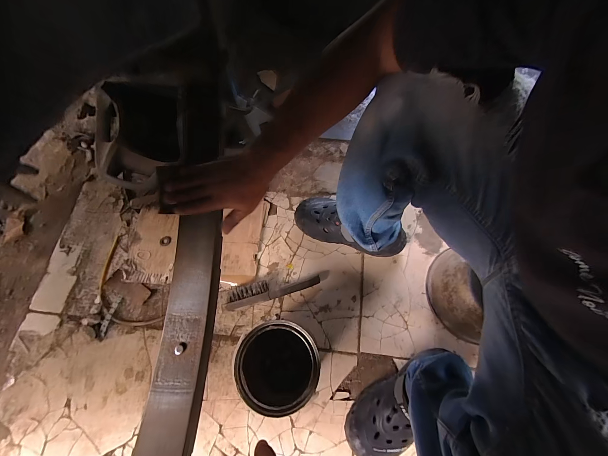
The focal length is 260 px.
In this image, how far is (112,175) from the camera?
703 millimetres

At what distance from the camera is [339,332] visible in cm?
60.8

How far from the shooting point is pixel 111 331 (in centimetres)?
60.4

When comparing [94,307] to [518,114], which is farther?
[94,307]

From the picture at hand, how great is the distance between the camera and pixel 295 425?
21.45 inches

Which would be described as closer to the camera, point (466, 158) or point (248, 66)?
point (466, 158)

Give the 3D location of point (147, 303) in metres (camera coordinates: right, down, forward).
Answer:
(-0.386, 0.184, 0.629)

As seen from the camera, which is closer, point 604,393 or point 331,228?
point 604,393

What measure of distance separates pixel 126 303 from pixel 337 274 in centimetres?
52.3

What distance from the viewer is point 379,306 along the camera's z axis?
0.62m

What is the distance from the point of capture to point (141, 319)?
2.018ft

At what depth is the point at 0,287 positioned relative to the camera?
2.069ft

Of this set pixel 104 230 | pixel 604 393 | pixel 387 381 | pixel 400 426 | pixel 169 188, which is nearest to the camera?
pixel 604 393

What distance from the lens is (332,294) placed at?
0.63m

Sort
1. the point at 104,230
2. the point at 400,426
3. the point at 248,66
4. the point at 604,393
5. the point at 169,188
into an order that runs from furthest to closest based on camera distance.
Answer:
the point at 248,66 → the point at 104,230 → the point at 400,426 → the point at 169,188 → the point at 604,393

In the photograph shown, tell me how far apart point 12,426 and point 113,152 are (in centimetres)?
63.7

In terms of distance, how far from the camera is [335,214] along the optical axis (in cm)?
63.2

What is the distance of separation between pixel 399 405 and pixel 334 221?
1.294 ft

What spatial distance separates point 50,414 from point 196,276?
0.52m

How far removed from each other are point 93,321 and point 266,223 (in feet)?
1.54

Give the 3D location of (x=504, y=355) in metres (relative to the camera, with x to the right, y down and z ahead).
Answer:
(0.244, 0.155, 0.311)

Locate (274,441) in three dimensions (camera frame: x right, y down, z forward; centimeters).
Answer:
(-6.1, 44.7, 53.7)

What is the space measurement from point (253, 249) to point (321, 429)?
429 millimetres
